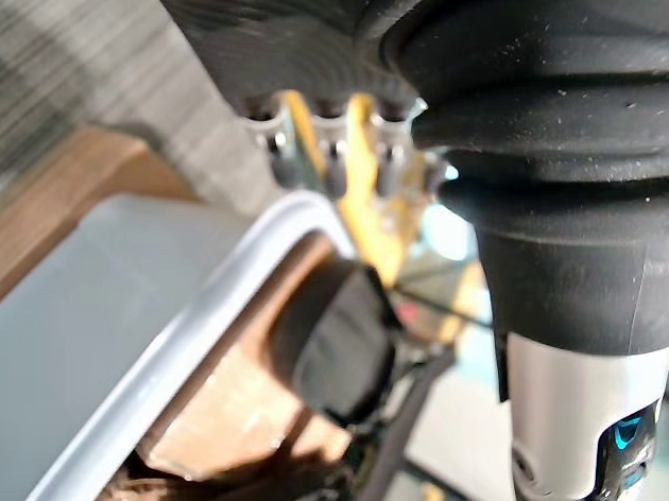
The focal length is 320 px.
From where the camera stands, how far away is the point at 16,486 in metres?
0.19

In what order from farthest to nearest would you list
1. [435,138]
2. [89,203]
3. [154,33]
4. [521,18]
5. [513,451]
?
[154,33]
[89,203]
[513,451]
[435,138]
[521,18]

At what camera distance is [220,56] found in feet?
0.27

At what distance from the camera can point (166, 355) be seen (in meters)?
0.22

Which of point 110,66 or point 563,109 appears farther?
point 110,66

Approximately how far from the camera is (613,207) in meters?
0.05

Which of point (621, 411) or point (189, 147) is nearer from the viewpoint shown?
point (621, 411)

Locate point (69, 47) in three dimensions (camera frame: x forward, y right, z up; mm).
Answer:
(488, -384, 295)

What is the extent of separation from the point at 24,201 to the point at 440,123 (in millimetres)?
549

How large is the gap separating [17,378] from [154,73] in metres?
0.53

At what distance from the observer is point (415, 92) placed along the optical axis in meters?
0.08

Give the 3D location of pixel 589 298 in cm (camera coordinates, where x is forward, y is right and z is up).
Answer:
(6.3, 5.1, -1.0)

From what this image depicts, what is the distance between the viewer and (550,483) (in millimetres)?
105

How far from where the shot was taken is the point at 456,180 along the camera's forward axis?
7.7cm

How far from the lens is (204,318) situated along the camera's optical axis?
22.9 cm

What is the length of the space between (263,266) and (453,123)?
0.21 meters

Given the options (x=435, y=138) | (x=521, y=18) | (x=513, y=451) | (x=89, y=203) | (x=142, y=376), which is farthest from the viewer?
(x=89, y=203)

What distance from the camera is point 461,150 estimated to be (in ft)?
0.22

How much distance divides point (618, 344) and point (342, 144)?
11.4 centimetres

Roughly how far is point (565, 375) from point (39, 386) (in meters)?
0.33

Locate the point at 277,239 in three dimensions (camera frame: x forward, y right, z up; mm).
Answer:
(264, -46, 9)

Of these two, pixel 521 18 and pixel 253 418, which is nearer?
pixel 521 18

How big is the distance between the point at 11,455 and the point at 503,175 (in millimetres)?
325
